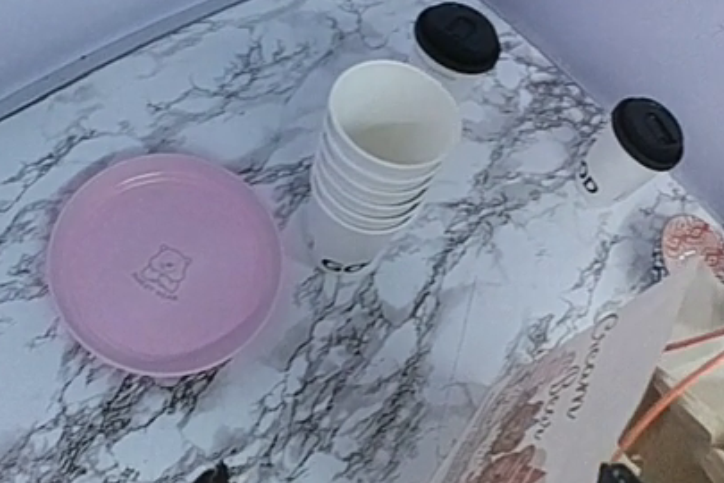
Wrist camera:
Select false or true: the lid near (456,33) would be the shorter one if set beside the pink plate near (167,254).
A. true
B. false
A
After setting the jaws for the lid and then reaching for the pink plate near (167,254), is the jaw gap too wide or too narrow?
A. too wide
B. too narrow
B
